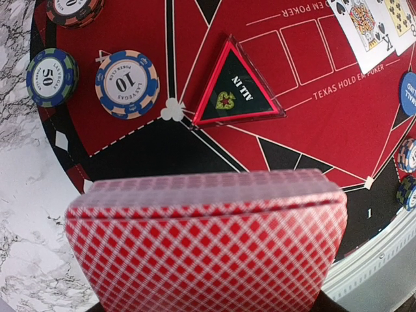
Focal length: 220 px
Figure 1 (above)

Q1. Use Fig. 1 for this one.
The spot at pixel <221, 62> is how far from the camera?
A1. Around 5 inches.

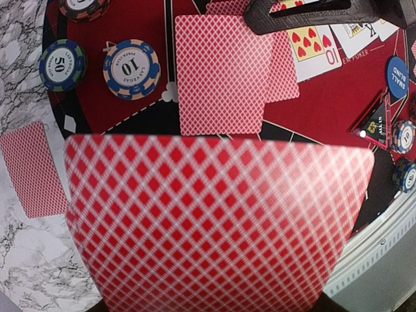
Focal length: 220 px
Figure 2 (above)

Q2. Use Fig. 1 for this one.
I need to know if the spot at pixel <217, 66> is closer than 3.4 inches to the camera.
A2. nope

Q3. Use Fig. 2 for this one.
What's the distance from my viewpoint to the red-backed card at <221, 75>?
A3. Maybe 5 inches.

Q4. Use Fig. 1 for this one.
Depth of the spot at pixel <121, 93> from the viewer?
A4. Around 5 inches.

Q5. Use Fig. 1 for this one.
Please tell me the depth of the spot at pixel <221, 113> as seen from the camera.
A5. It's roughly 6 inches from the lens.

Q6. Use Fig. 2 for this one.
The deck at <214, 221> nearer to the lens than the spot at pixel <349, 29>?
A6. yep

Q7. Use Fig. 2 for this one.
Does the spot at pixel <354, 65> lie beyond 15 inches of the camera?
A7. nope

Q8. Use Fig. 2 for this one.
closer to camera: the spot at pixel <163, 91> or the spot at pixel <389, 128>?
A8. I'd say the spot at pixel <163, 91>.

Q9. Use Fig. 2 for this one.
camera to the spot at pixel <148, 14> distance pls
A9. Looks like 5 inches.

